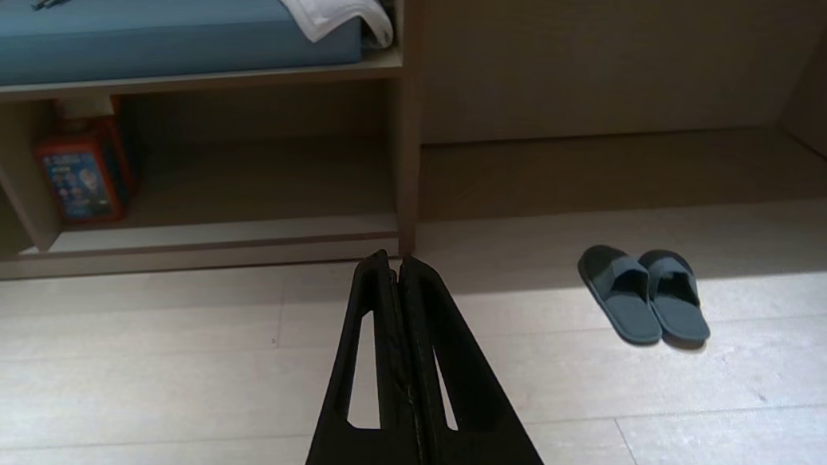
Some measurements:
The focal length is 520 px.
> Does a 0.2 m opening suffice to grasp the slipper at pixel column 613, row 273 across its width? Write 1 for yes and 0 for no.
1
